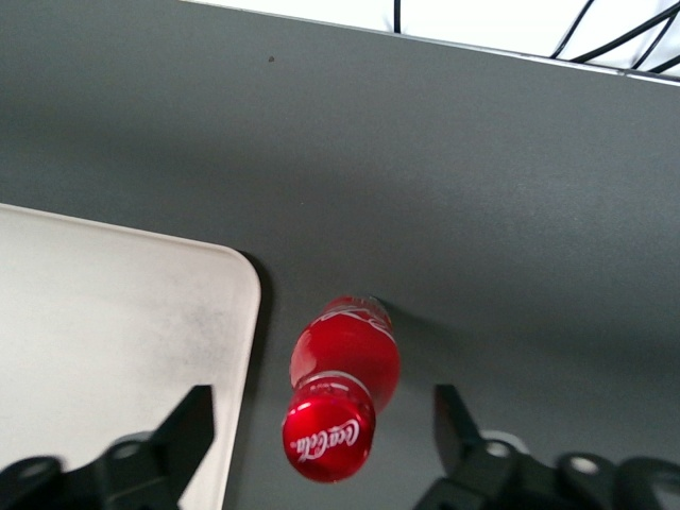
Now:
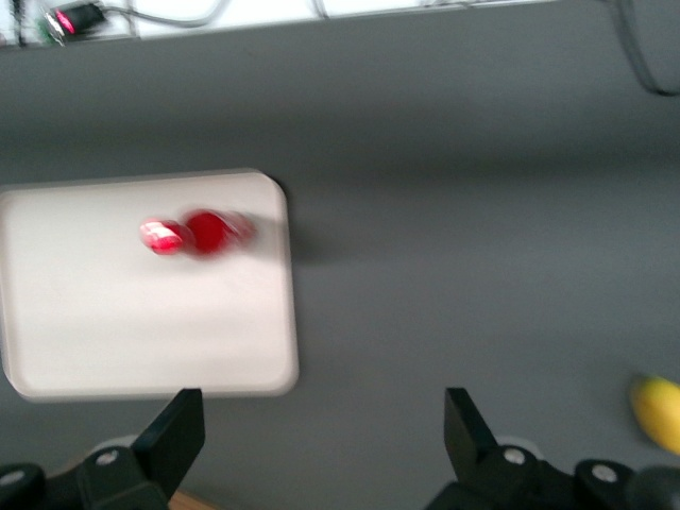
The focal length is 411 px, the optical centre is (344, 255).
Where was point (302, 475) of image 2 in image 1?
out of view
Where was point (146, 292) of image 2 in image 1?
[23, 421]
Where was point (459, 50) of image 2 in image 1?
[649, 162]
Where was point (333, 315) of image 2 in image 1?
out of view
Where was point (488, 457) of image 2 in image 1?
on the gripper
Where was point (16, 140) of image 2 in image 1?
out of view
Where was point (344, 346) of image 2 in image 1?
out of view
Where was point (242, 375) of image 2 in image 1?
out of view
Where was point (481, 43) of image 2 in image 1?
out of view
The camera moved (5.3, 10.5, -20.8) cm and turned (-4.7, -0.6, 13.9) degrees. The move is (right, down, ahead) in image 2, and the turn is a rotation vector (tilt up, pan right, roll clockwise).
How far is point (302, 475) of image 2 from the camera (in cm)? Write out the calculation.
Same point in image 1: out of view, so can't triangulate
Estimated depth ≈ 53.3 cm
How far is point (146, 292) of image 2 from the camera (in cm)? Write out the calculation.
Same point in image 1: (23, 421)
Lens distortion: small
Corrected for the turn = (23, 421) rotated by (4.7, 0.6, -13.9) degrees = (84, 450)
Disparity in y = 450 − 292 = 158 px
Pixels from centre = 450 − 255 = 195 px
Depth = (focal length × move down − pixels from centre × move ahead) ÷ disparity = (411 × 10.5 − 195 × (-20.8)) ÷ 158 = (4315.5 − (-4056)) ÷ 158 = 8371.5 ÷ 158 = 53.0 cm
